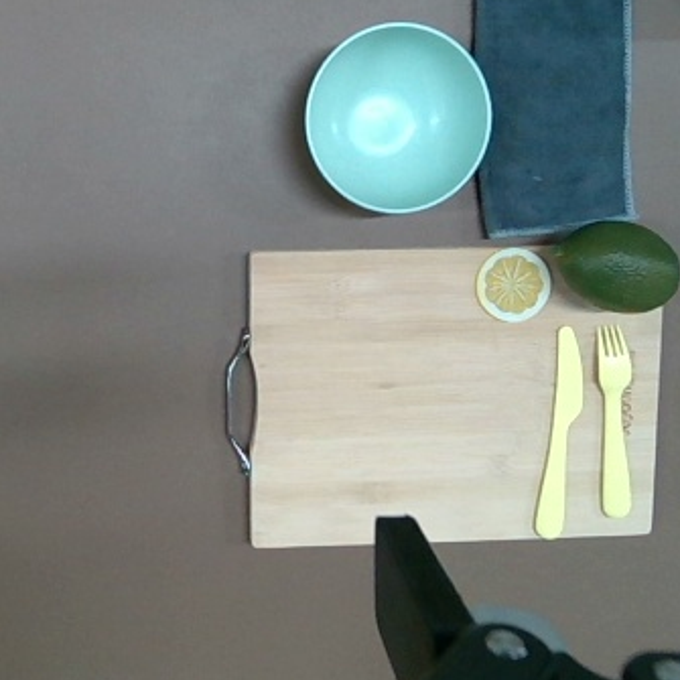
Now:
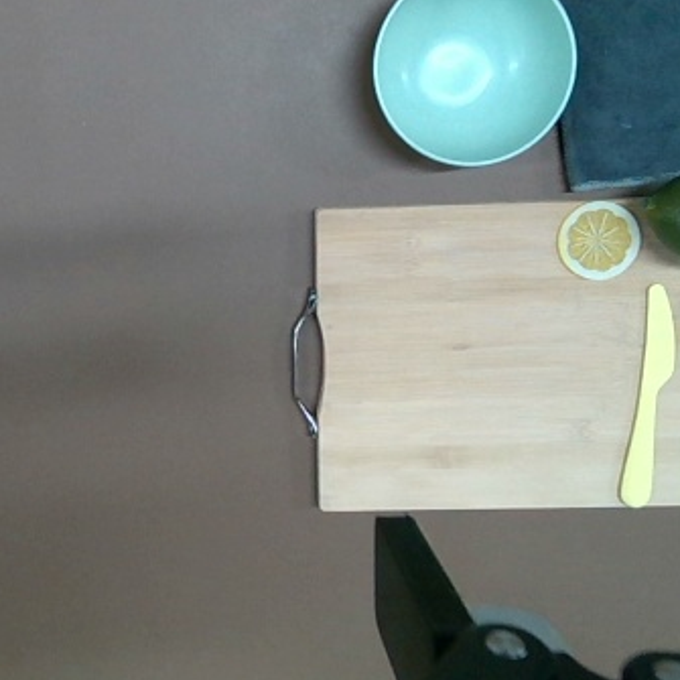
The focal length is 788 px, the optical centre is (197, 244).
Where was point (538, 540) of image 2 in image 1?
[460, 573]
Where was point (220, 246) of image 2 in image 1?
[157, 286]
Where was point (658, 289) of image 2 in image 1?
[567, 330]
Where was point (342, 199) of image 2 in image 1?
[274, 243]
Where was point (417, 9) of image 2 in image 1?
[346, 64]
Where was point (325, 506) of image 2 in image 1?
[257, 542]
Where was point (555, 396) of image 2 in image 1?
[474, 433]
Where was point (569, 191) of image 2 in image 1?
[486, 238]
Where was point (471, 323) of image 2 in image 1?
[397, 363]
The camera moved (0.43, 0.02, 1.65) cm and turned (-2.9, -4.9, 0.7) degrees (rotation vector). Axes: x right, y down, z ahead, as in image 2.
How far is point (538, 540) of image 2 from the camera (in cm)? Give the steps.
In image 1: (460, 573)
Lens distortion: small
Corrected for the turn = (460, 573) rotated by (2.9, 4.9, -0.7) degrees = (535, 533)
Shift in y = 533 − 540 = -7 px, too small to triangulate
Depth by eye ≈ 61.4 cm
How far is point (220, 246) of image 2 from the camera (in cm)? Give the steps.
In image 1: (157, 286)
Lens distortion: small
Corrected for the turn = (157, 286) rotated by (2.9, 4.9, -0.7) degrees = (225, 246)
Shift in x = 225 − 220 = 5 px, too small to triangulate
Depth by eye ≈ 59.1 cm
